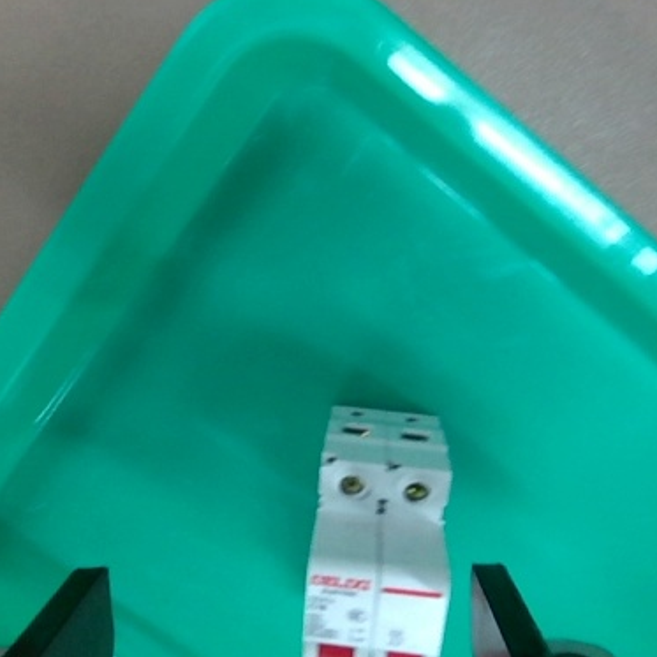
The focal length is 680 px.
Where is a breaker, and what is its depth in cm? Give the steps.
Position in the image: (376, 589)
Edges: (308, 561), (450, 578)
Span in the image = sqrt((450 - 308)^2 + (578 - 561)^2) = 143 px
True span ≈ 3.4 cm
Distance from the camera = focal length * true span / span in the image = 680 * 3.4 / 143 = 16.2 cm
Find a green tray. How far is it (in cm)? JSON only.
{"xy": [208, 177], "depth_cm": 20.4}
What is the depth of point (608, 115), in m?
0.193
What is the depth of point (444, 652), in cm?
24.9
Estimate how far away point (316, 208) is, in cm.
20.6
